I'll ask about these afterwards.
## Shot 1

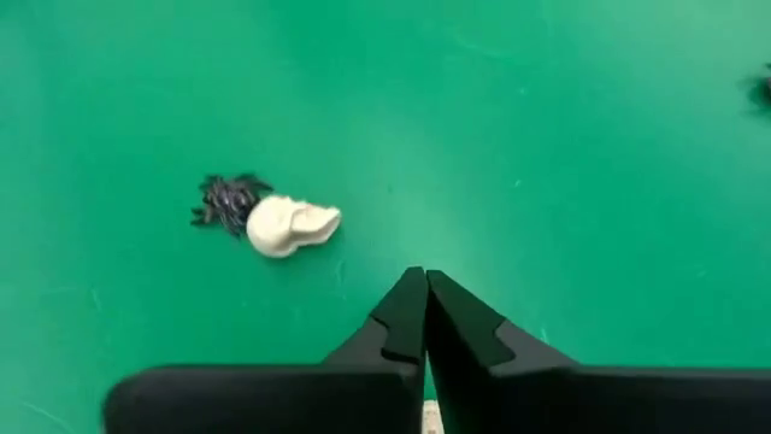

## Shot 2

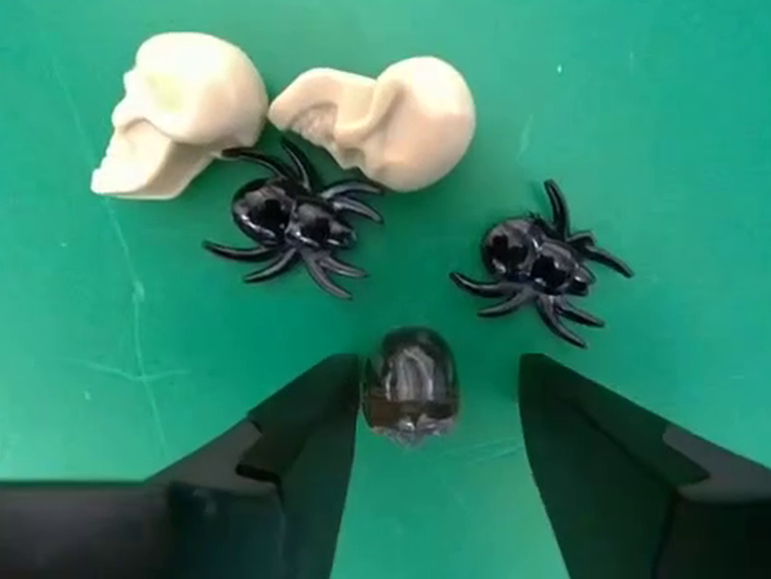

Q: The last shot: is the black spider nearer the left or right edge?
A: Right.
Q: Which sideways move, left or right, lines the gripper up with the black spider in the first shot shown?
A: Left.
